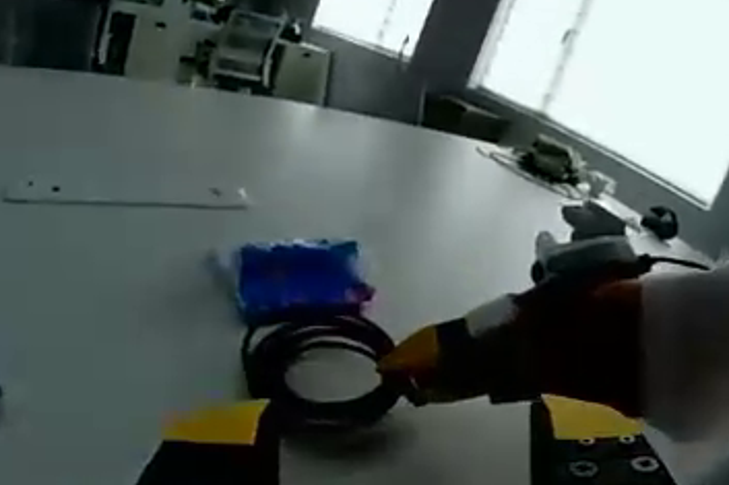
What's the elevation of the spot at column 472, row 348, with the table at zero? about 8.7 centimeters
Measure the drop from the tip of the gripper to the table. about 13.7 centimeters
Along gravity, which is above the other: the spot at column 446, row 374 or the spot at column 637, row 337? the spot at column 637, row 337
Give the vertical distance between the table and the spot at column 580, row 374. about 10.4 centimeters
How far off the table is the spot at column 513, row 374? about 8.1 centimeters
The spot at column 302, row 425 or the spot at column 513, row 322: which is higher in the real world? the spot at column 513, row 322
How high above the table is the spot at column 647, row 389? about 11.7 centimeters
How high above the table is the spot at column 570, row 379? about 9.7 centimeters
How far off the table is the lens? about 22.5 centimeters
